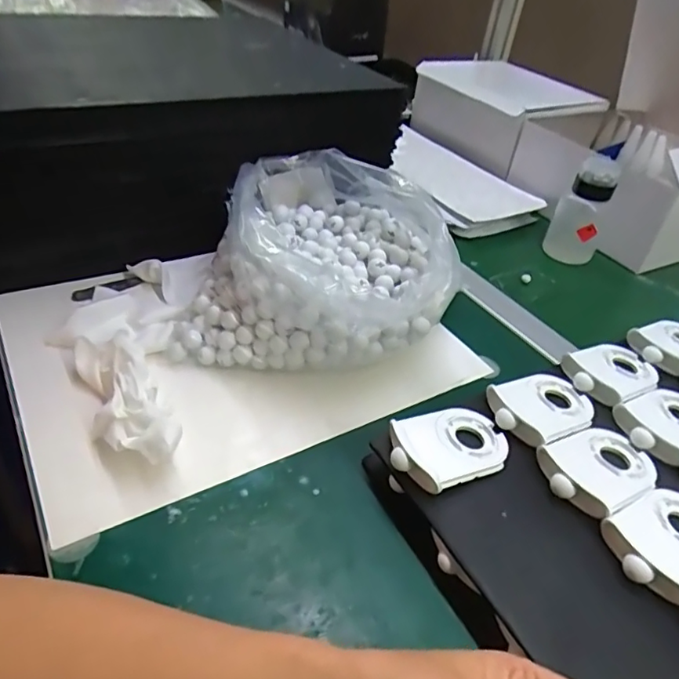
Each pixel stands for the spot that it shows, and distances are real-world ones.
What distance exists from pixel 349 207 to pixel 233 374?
0.720 feet

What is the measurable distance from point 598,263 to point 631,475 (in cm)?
39.3

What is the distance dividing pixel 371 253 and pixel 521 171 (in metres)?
0.464

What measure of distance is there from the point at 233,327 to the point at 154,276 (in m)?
0.137

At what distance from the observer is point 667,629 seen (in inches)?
12.07

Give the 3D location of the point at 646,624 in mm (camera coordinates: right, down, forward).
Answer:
(172, 159, 309)

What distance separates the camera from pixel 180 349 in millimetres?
452

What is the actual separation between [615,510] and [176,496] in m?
0.284

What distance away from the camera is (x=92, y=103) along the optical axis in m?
0.430

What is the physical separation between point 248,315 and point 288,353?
44mm

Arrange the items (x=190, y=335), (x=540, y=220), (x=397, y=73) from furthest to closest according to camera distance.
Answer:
(x=397, y=73), (x=540, y=220), (x=190, y=335)

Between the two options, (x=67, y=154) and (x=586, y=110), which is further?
(x=586, y=110)

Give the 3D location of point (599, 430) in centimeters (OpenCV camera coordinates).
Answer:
(19.4, 6.8, 41.1)

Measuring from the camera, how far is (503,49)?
43.56 inches

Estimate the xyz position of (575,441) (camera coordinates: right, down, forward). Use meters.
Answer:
(0.170, 0.074, 0.398)

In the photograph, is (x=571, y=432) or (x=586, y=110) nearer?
(x=571, y=432)

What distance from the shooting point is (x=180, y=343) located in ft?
1.477

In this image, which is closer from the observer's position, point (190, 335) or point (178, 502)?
point (178, 502)

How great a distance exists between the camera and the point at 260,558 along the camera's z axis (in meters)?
0.338

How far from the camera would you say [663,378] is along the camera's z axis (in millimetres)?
472

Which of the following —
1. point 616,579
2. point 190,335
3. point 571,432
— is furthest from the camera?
point 190,335

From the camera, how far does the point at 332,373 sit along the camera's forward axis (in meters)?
0.459

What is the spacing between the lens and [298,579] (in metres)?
0.331
